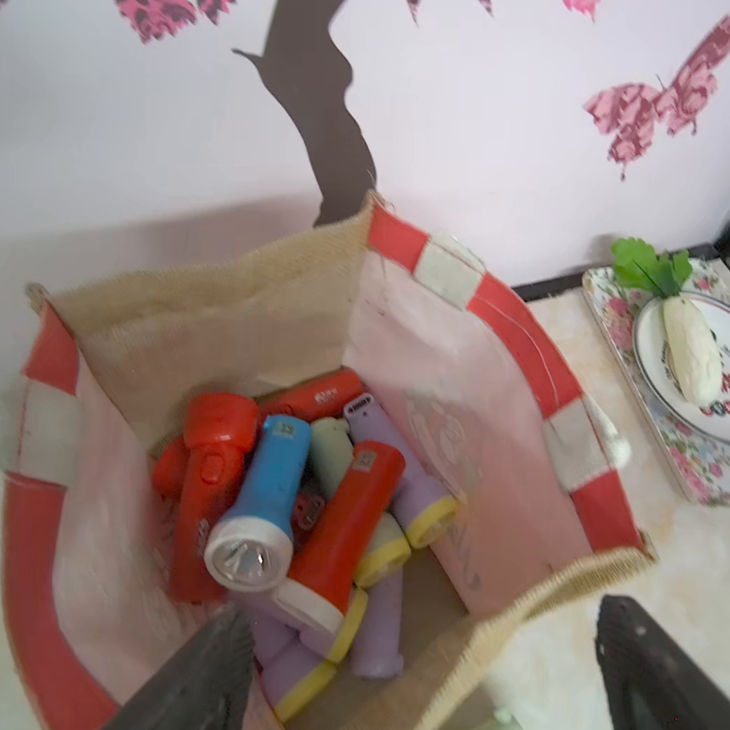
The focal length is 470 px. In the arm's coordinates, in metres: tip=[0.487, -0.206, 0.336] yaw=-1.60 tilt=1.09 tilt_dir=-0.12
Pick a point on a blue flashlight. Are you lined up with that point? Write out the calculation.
Blue flashlight: pixel (261, 501)
Going straight down, the gripper lands at: (349, 696)
Error right in the image ≈ -0.066 m
Error up in the image ≈ 0.087 m
Image right, in the arm's axes = (cos(yaw), sin(yaw)) = (cos(-1.60), sin(-1.60)) = (-0.029, -1.000)
Image up, in the arm's axes = (-sin(yaw), cos(yaw)) = (1.000, -0.029)
Move = error right × image right + error up × image up = -0.066 × (-0.029, -1.000) + 0.087 × (1.000, -0.029) = (0.089, 0.063) m
Goal = tip + move = (0.487, -0.206) + (0.089, 0.063) = (0.576, -0.143) m
Length of the move = √(0.089² + 0.063²) = 0.109 m
Lined up (within 0.02 m)? 0.109 ≥ 0.02, so no
